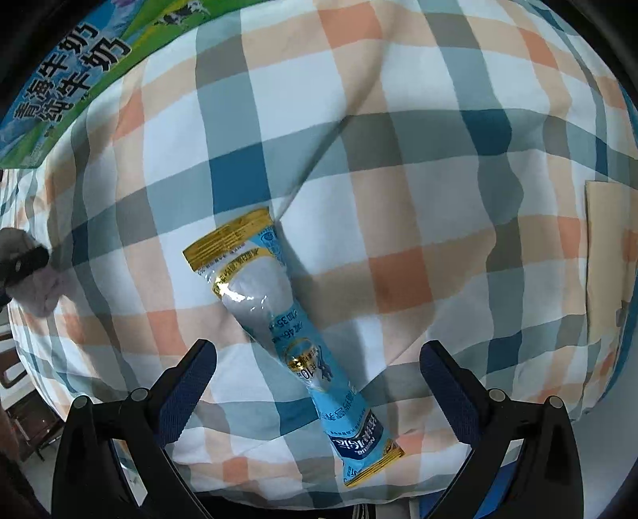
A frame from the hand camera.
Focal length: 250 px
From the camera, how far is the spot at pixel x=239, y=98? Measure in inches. 4.1 inches
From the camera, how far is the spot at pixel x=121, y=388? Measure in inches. 6.4 inches
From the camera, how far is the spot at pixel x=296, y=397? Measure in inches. 5.7 inches
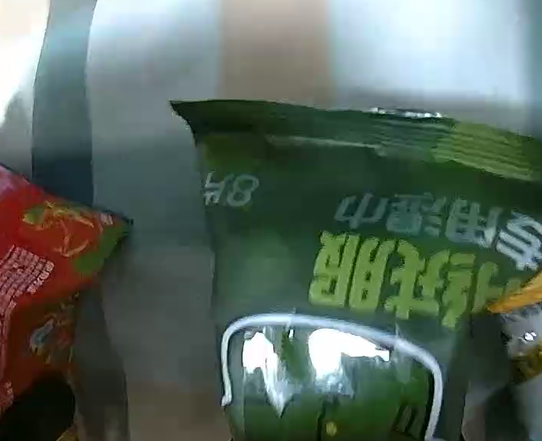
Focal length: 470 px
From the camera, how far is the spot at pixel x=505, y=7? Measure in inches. 3.7 inches
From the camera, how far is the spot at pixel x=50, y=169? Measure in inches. 6.1 inches
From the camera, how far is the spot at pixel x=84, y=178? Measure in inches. 5.9 inches
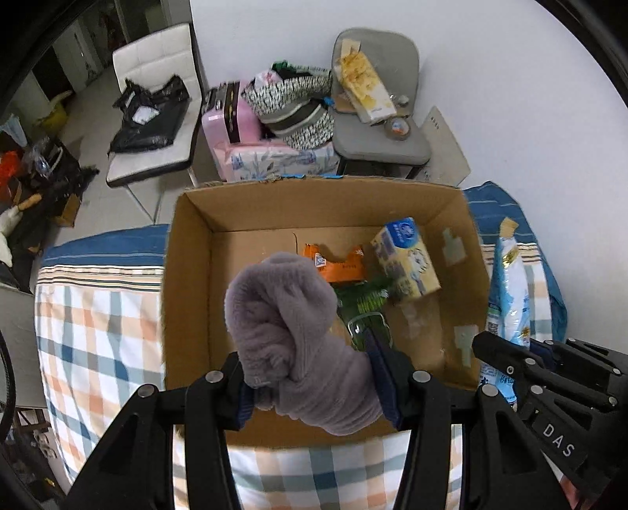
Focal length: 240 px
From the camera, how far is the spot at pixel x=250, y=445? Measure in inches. 6.5 inches
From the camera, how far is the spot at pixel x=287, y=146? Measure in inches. 34.7 inches
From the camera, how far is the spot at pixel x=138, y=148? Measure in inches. 27.4 inches
